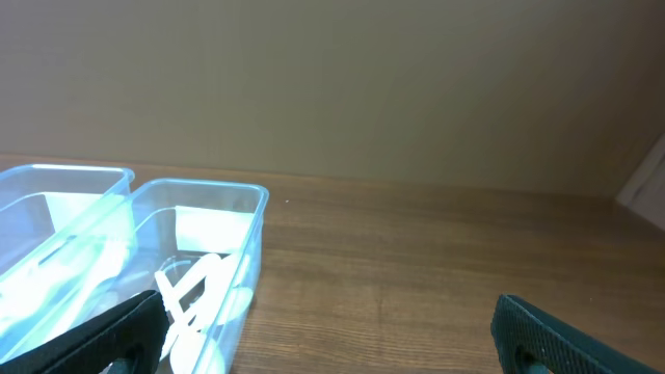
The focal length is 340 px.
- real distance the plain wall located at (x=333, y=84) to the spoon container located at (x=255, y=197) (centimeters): 27.9
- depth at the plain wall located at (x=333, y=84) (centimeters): 55.5
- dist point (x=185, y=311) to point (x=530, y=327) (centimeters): 31.4
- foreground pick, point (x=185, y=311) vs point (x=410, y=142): point (x=185, y=311)
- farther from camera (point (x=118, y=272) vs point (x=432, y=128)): point (x=432, y=128)
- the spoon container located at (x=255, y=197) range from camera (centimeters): 35.9
